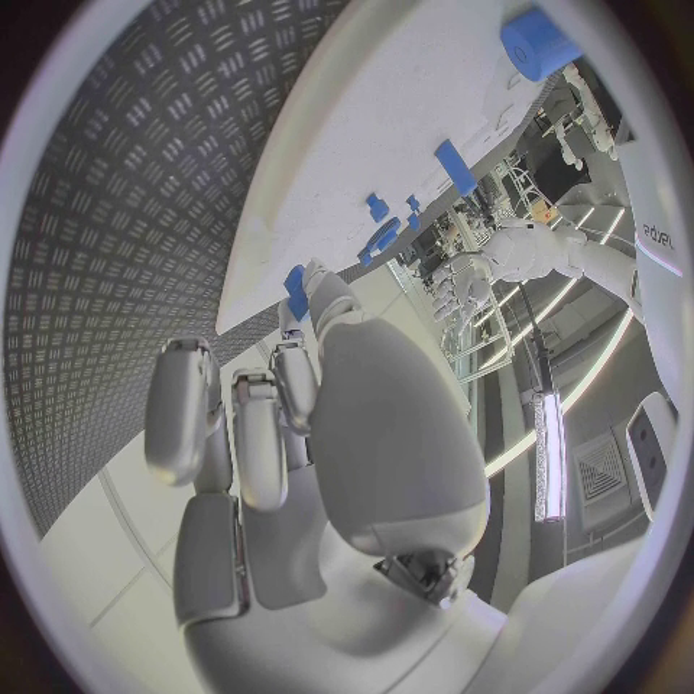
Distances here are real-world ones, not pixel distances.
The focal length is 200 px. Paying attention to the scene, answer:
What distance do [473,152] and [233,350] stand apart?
1.340 feet

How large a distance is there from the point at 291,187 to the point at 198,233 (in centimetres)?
4.7

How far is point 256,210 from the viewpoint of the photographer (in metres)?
0.081

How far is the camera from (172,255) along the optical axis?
0.067 meters

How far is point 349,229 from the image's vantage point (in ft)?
0.584

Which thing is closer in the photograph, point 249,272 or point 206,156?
point 206,156

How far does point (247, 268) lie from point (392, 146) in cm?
10.7

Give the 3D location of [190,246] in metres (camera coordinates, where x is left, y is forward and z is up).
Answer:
(0.073, 0.073, 0.039)

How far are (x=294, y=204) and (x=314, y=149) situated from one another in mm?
29

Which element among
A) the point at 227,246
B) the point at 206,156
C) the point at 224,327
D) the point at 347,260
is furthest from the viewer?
the point at 347,260

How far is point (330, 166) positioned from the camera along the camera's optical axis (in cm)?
7.8

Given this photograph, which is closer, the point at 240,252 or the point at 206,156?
the point at 206,156

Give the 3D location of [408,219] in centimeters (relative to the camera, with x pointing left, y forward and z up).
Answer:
(-12.3, 31.7, 18.7)

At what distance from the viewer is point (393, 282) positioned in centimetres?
139.6

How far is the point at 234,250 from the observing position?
0.313ft

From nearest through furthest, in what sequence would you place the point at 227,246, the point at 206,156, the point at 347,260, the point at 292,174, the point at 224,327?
the point at 206,156
the point at 292,174
the point at 227,246
the point at 224,327
the point at 347,260

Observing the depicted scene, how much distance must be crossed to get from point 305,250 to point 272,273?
0.102 feet

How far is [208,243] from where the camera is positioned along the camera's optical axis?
0.267ft

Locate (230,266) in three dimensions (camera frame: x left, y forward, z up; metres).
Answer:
(0.067, 0.104, 0.039)

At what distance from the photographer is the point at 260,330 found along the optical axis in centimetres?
27.6

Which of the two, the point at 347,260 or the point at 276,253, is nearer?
the point at 276,253

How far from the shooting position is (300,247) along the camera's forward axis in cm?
14.0
